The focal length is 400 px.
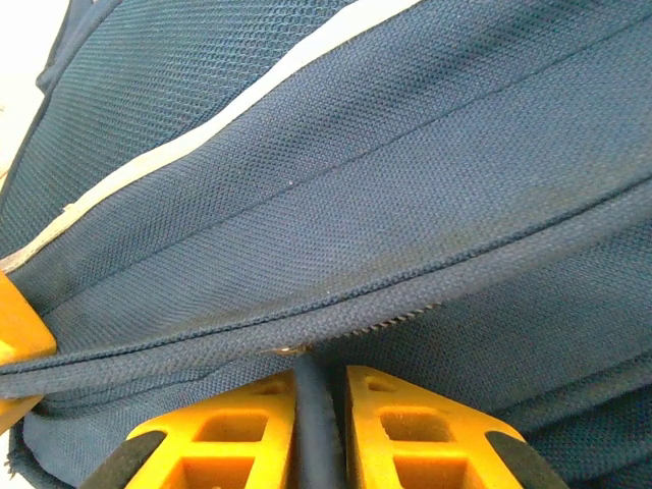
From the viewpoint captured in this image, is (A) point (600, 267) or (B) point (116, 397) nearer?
(A) point (600, 267)

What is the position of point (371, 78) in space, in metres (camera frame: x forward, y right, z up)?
(0.077, 0.009, 0.032)

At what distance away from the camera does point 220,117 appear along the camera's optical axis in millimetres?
89

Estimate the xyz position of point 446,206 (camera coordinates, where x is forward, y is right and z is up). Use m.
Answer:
(0.074, 0.023, 0.007)

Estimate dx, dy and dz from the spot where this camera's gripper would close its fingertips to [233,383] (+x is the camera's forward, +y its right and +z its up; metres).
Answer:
(0.001, -0.022, 0.000)

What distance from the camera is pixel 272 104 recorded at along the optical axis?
0.08 m

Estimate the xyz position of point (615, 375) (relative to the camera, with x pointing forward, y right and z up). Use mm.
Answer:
(78, 57, -26)

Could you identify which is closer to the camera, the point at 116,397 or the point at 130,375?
the point at 130,375

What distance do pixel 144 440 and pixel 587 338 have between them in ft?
0.27

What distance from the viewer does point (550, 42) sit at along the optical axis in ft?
0.24

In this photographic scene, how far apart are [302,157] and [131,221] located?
45mm

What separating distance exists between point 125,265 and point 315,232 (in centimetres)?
5.1

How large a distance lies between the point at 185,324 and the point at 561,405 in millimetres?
81

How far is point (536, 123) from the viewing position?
74mm

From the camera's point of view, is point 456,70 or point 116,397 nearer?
point 456,70

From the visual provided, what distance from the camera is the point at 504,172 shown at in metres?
0.07

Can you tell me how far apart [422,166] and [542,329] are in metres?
0.04

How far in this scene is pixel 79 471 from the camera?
12.5cm

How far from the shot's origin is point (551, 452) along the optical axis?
83mm

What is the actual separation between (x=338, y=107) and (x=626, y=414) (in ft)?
0.28

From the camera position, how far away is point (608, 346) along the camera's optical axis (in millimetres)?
77

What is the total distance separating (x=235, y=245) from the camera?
0.09 m

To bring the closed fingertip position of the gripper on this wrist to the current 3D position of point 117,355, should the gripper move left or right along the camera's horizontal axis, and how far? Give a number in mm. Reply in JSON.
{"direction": "left", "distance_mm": 42}

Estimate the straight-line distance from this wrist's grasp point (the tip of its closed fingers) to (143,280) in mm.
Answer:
51
